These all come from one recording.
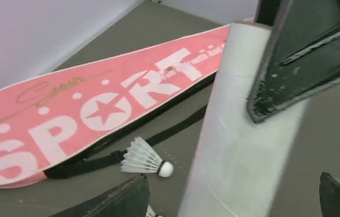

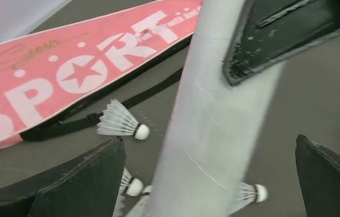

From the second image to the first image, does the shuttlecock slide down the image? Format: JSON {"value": "yes"}
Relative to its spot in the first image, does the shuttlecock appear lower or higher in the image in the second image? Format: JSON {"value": "higher"}
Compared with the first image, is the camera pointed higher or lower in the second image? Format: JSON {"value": "lower"}
